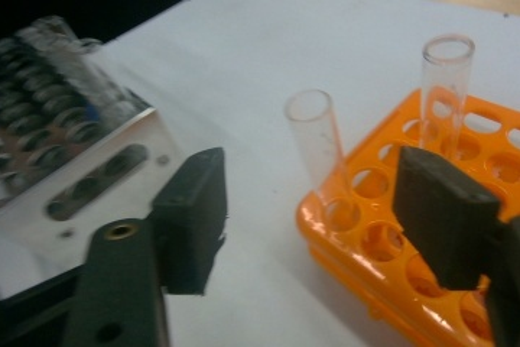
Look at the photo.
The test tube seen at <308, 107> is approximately 0.015 m in width.
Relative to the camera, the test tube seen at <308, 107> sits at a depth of 0.101 m.
